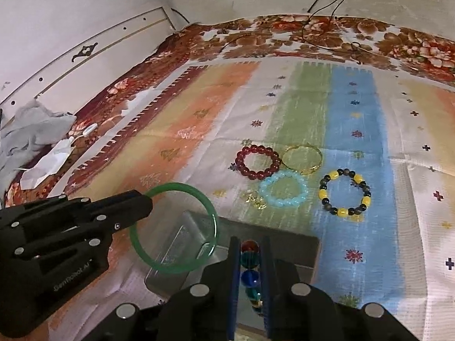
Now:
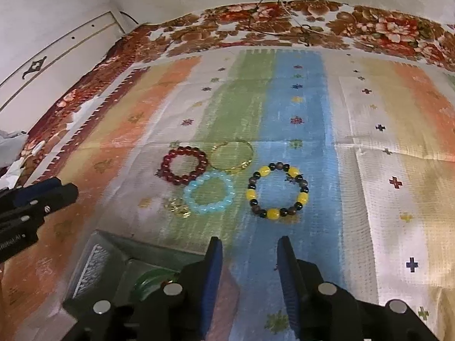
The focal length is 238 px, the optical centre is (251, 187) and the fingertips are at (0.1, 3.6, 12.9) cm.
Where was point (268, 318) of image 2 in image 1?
[340, 298]
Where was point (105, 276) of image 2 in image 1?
[183, 257]
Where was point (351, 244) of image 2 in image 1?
[404, 242]
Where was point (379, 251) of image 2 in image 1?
[426, 250]
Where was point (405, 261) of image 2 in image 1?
[445, 260]
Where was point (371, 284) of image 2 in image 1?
[421, 274]
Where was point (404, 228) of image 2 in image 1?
[444, 233]
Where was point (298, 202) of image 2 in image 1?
[362, 204]
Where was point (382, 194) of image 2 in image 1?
[427, 204]
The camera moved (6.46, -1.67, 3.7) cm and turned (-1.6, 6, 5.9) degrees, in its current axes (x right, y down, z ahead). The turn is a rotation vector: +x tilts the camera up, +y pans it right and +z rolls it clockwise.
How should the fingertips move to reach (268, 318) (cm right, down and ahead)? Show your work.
Same point in image 1: (340, 298)
Lens distortion: too large to triangulate
Estimated depth ≈ 18.8 cm
Right of the camera ≈ 1.5 cm
Down from the camera ≈ 11.6 cm
Offset = (right, down, depth) − fingertips = (1.5, 11.6, 18.8) − (0.1, 3.6, 12.9) = (1.4, 8.0, 5.9) cm
Would the fingertips close on that exact spot? no
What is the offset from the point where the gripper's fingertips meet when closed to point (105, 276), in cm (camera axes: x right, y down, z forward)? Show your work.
Same point in image 1: (183, 257)
Lens distortion: too large to triangulate
Estimated depth ≈ 20.6 cm
Right of the camera ≈ -15.6 cm
Down from the camera ≈ 9.5 cm
Offset = (right, down, depth) − fingertips = (-15.6, 9.5, 20.6) − (0.1, 3.6, 12.9) = (-15.7, 5.9, 7.7) cm
Would the fingertips close on that exact spot? no
